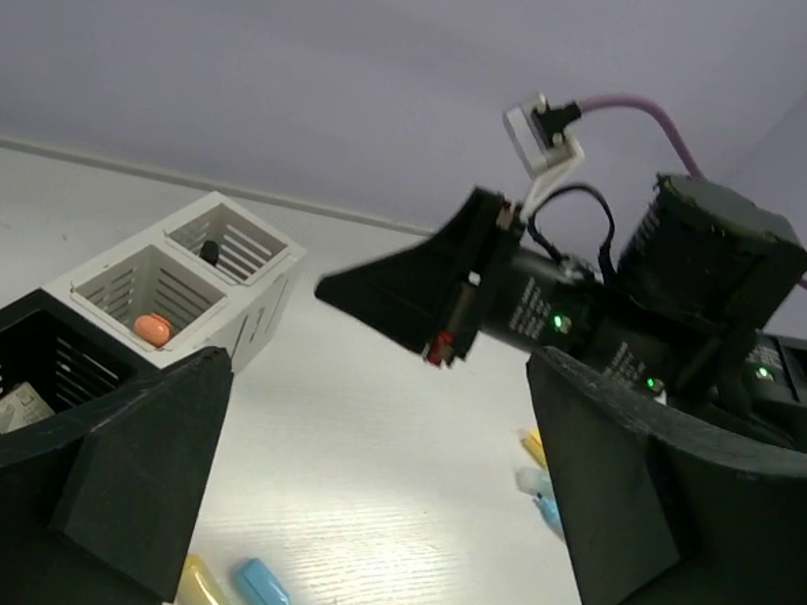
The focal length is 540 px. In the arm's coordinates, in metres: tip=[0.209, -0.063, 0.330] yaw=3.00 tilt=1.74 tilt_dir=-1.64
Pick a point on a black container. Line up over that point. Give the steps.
Black container: at (27, 359)
Going straight down, the gripper lands: below the image
Error right in the image ≈ -0.161 m
Error up in the image ≈ 0.134 m
Image right, in the arm's axes = (cos(yaw), sin(yaw)) = (cos(3.00), sin(3.00)) = (-0.990, 0.141)
Image up, in the arm's axes = (-sin(yaw), cos(yaw)) = (-0.141, -0.990)
Move = error right × image right + error up × image up = -0.161 × (-0.990, 0.141) + 0.134 × (-0.141, -0.990) = (0.140, -0.155) m
Target = tip + move = (0.209, -0.063) + (0.140, -0.155) = (0.349, -0.218) m
Distance to move = √(0.140² + (-0.155)²) = 0.209 m
Lined up before moving (within 0.02 m)? 0.209 ≥ 0.02, so no
